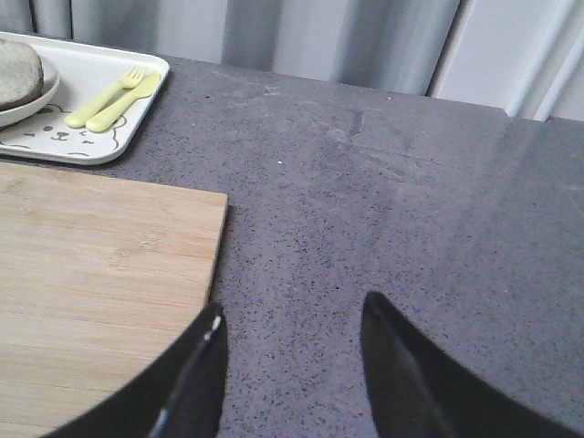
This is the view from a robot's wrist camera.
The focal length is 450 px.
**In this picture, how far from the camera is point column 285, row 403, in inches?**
11.1 in.

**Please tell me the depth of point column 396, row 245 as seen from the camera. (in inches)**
16.4 in.

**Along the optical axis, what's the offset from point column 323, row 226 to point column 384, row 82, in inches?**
11.6 in.

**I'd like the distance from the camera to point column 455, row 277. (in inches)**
15.6 in.

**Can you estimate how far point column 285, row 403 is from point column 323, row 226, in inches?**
7.0 in.

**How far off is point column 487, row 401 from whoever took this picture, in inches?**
2.7 in.

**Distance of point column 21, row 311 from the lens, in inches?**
11.3 in.

